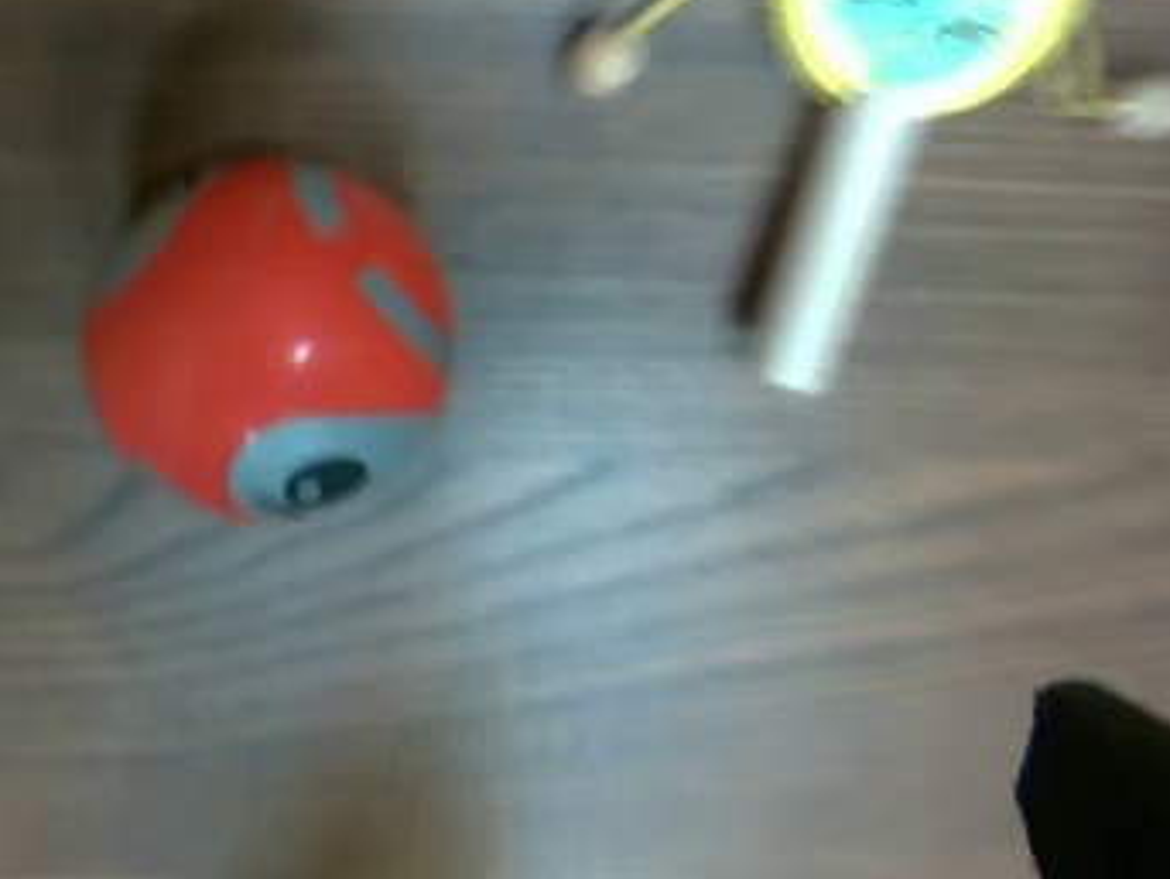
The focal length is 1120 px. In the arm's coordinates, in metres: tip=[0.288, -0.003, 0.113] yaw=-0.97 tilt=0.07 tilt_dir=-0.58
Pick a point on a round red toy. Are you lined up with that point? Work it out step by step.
Round red toy: pixel (268, 333)
Where the gripper would land: (450, 319)
Offset right in the picture ≈ -0.026 m
Offset up in the picture ≈ 0.006 m
Picture right, in the arm's axes = (cos(yaw), sin(yaw)) = (cos(-0.97), sin(-0.97)) = (0.565, -0.825)
Picture up, in the arm's axes = (-sin(yaw), cos(yaw)) = (0.825, 0.565)
Move = offset right × picture right + offset up × picture up = -0.026 × (0.565, -0.825) + 0.006 × (0.825, 0.565) = (-0.010, 0.025) m
New position = tip + move = (0.288, -0.003) + (-0.010, 0.025) = (0.278, 0.022) m
Length of the move = √((-0.010)² + 0.025²) = 0.027 m
Lined up (within 0.02 m)? 0.027 ≥ 0.02, so no
